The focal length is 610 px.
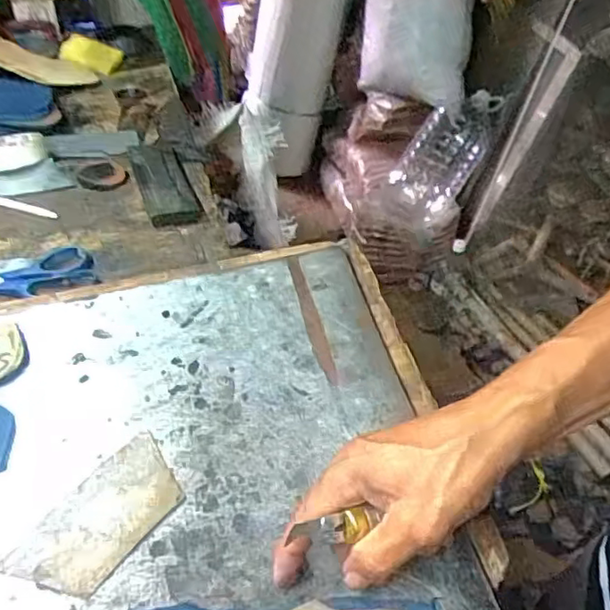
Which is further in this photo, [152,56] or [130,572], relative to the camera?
[152,56]

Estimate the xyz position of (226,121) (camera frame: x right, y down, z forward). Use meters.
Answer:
(-0.138, -0.324, 1.083)

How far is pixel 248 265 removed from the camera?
0.538 m

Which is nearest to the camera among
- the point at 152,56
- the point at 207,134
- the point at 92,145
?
the point at 92,145

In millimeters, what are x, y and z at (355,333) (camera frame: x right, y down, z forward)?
(40, 22, 488)

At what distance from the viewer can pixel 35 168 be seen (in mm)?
709

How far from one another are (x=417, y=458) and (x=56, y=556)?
0.740ft

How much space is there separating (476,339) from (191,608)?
1.501m

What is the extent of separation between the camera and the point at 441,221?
5.845 ft

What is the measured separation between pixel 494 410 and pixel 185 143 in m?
0.612

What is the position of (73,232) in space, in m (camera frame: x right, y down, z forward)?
(-0.238, -0.075, 0.630)

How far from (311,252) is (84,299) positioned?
7.88 inches

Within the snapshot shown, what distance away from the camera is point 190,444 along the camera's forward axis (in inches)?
16.74

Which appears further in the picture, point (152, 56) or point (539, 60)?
point (539, 60)

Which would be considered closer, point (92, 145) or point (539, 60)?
point (92, 145)

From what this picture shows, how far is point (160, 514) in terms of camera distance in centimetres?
38.6

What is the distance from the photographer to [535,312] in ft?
5.613

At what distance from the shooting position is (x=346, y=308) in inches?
19.78

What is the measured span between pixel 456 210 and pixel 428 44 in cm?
47.4

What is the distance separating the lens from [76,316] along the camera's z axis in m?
0.508

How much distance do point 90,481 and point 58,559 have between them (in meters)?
0.053

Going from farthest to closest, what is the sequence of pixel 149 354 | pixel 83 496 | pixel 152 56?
pixel 152 56 > pixel 149 354 > pixel 83 496

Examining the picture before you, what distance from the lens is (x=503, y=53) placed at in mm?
1725
